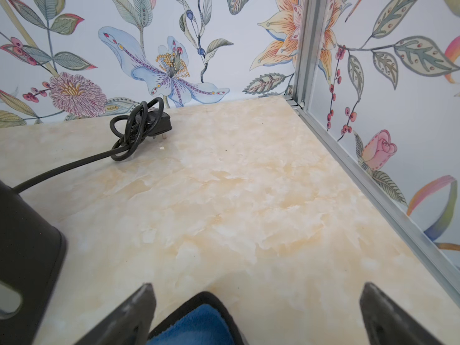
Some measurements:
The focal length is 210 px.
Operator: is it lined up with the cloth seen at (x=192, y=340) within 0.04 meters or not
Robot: No.
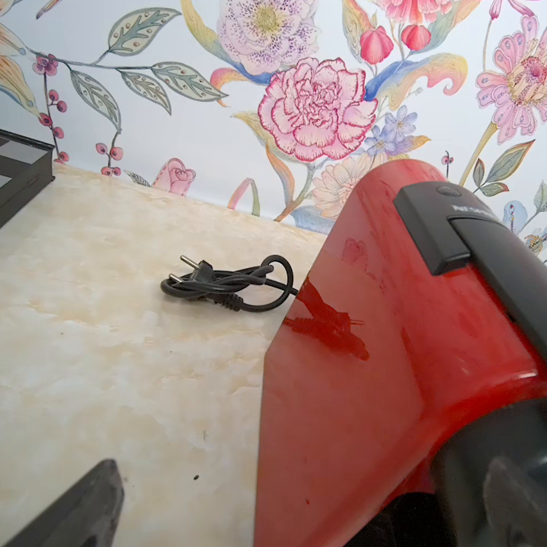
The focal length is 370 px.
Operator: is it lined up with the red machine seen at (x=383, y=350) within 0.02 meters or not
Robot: No.
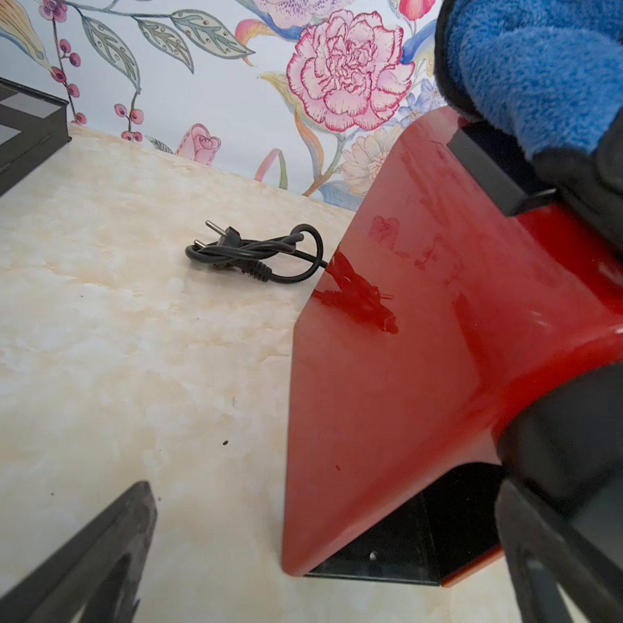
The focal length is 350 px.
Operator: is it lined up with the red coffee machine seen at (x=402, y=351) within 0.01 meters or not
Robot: No.
